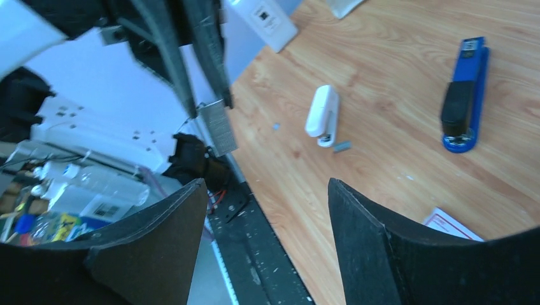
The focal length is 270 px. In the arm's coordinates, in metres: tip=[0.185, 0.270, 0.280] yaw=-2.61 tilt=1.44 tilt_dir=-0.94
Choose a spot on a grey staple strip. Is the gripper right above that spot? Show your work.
Grey staple strip: at (217, 128)
Where the gripper would land: (397, 255)
Error right in the picture ≈ 0.003 m
Error up in the picture ≈ 0.017 m
Picture right, in the arm's axes = (cos(yaw), sin(yaw)) = (cos(-2.61), sin(-2.61)) = (-0.862, -0.507)
Picture up, in the arm's axes = (-sin(yaw), cos(yaw)) = (0.507, -0.862)
Move = error right * picture right + error up * picture up = 0.003 * (-0.862, -0.507) + 0.017 * (0.507, -0.862) = (0.006, -0.016) m
New position = tip + move = (0.185, 0.270) + (0.006, -0.016) = (0.191, 0.254) m
Length of the move = sqrt(0.006^2 + (-0.016)^2) = 0.017 m
Lined up (within 0.02 m)? 0.017 < 0.02, so yes
